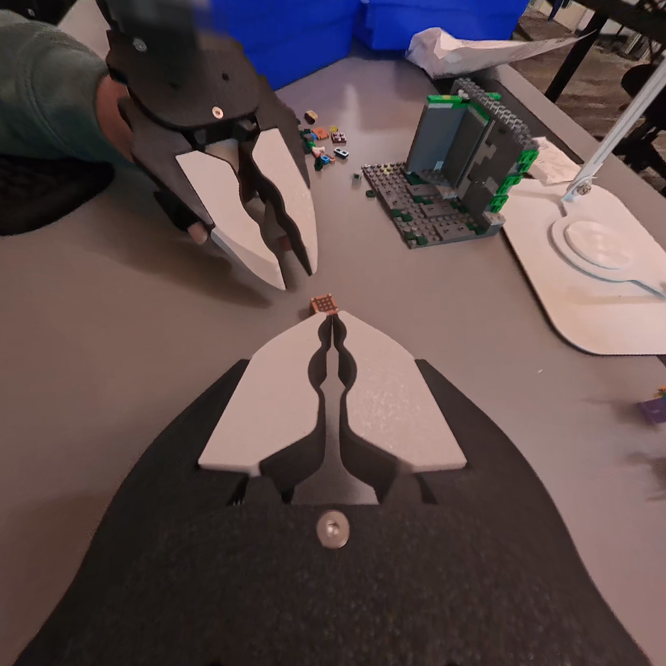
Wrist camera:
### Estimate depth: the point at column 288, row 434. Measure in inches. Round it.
~3 in.

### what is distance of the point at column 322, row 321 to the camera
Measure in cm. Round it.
~12 cm.

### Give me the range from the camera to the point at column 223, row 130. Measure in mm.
~169 mm.

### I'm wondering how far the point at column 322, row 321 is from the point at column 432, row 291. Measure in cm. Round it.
~15 cm.

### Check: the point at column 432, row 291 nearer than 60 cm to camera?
Yes.

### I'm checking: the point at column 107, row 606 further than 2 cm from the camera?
Yes.

